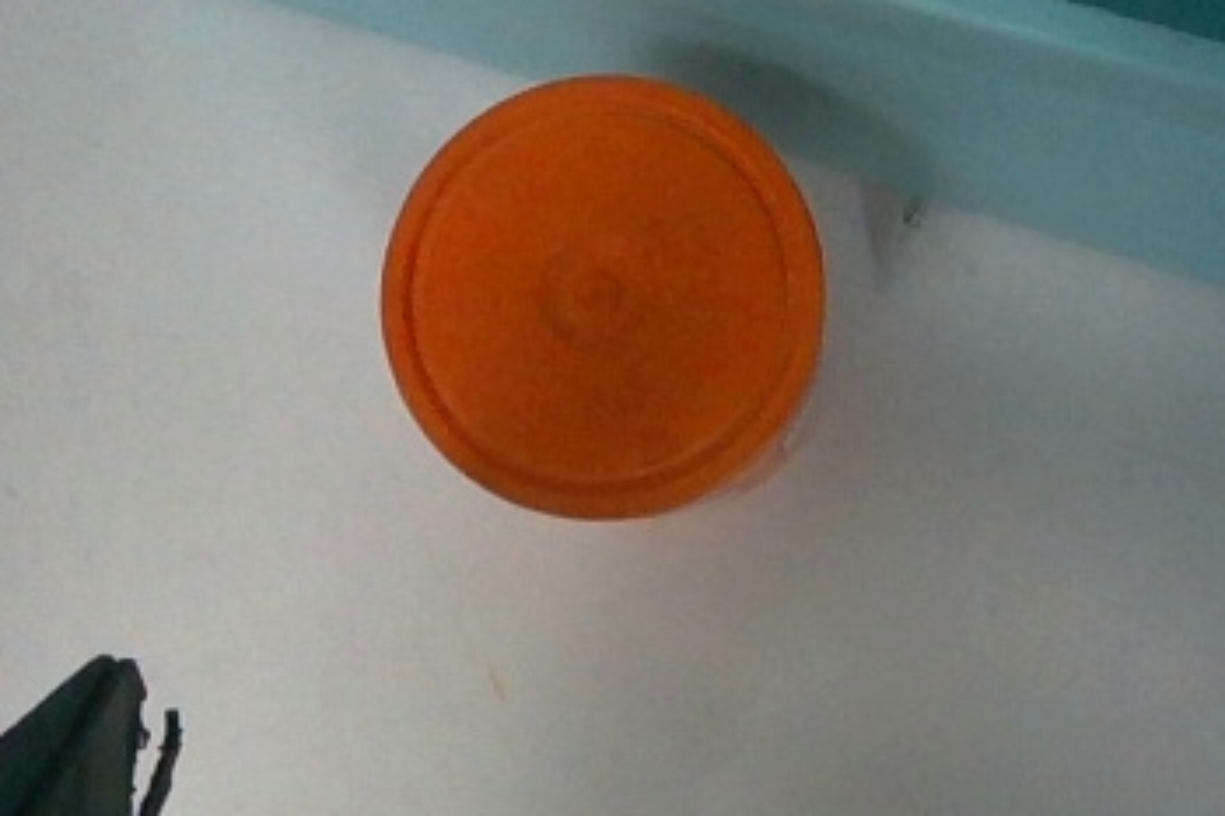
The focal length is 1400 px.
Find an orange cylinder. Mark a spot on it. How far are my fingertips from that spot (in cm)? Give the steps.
Where the fingertips would meet: at (648, 669), depth ~ 10.0 cm
Orange cylinder: at (600, 295), depth ~ 14.1 cm
Ahead = object depth - fingertip depth = 14.1 - 10.0 = 4.1 cm
Right of the fingertips ~ -0.2 cm
Down from the fingertips ~ -2.9 cm
Total distance = sqrt(ahead**2 + right**2 + down**2) = sqrt(4.1**2 + (-0.2)**2 + (-2.9)**2) = 5.0 cm
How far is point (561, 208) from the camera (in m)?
0.144
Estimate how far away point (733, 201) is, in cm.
14.1
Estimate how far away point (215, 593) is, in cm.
22.7
